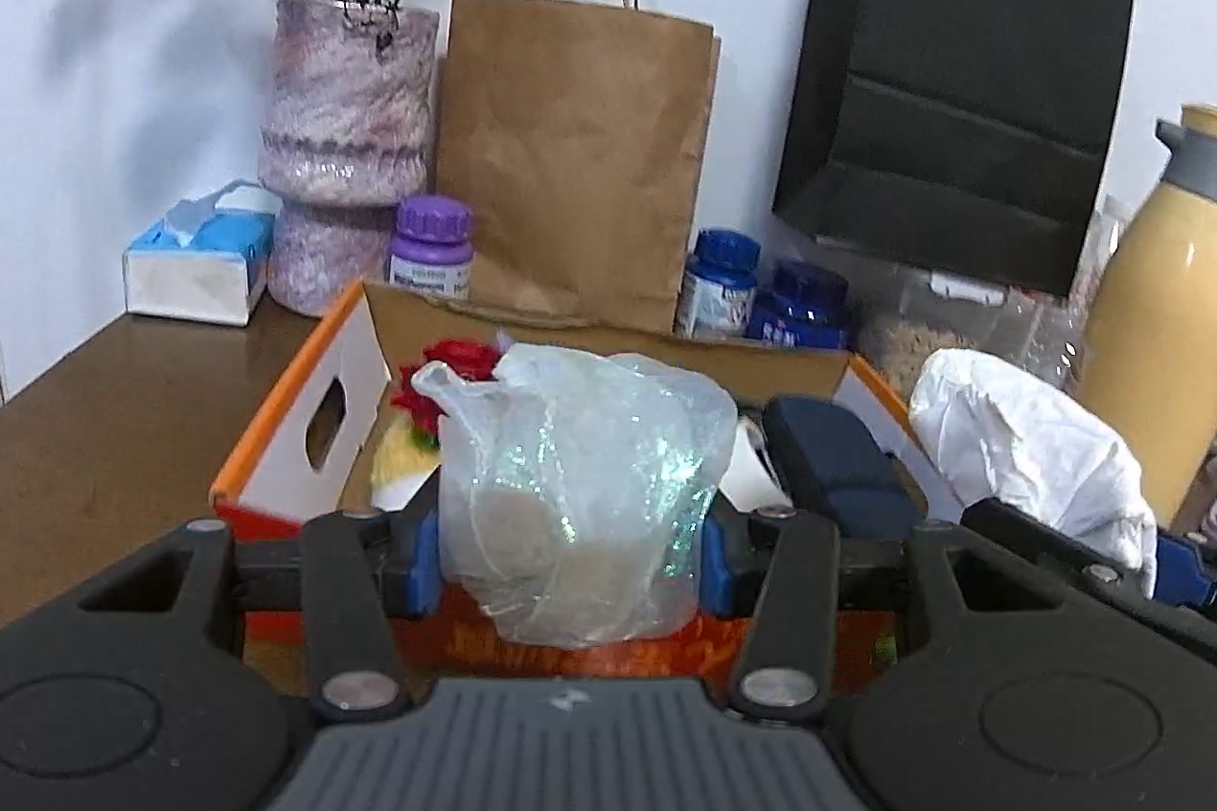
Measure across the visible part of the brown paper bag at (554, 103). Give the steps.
Physical span ≈ 20.6 cm
Endpoints: (442, 87), (707, 126)
Span in the image = sqrt((707 - 442)^2 + (126 - 87)^2) = 268 px
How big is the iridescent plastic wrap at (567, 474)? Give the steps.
Physical span ≈ 5.4 cm
Endpoints: (551, 645), (579, 352)
Span in the image = sqrt((579 - 551)^2 + (645 - 352)^2) = 294 px
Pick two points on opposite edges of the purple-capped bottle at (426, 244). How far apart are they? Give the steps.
Physical span ≈ 5.9 cm
Endpoints: (391, 238), (473, 252)
Span in the image = sqrt((473 - 391)^2 + (252 - 238)^2) = 83 px
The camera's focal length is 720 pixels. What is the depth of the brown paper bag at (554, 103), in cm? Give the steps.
Depth = focal length * physical span / span in the image = 720 * 20.6 / 268 = 55.3 cm
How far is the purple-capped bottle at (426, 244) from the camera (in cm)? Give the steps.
Depth = focal length * physical span / span in the image = 720 * 5.9 / 83 = 51.2 cm
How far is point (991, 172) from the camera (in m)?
0.477
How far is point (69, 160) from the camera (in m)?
0.595
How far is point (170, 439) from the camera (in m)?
0.345
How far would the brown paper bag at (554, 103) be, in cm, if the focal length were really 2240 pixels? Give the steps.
Depth = focal length * physical span / span in the image = 2240 * 20.6 / 268 = 172.2 cm
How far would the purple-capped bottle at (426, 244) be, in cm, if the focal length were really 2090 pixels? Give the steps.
Depth = focal length * physical span / span in the image = 2090 * 5.9 / 83 = 148.6 cm
